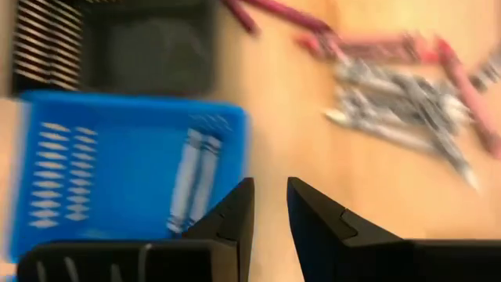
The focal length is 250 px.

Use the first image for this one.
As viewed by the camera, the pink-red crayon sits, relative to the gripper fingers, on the right.
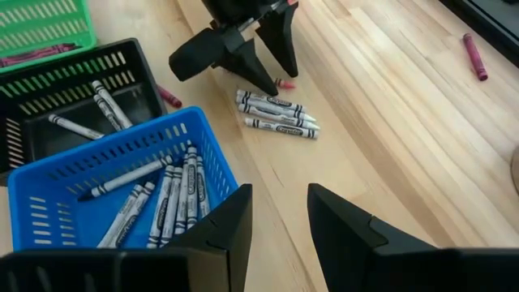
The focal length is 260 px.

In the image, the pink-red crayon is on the right.
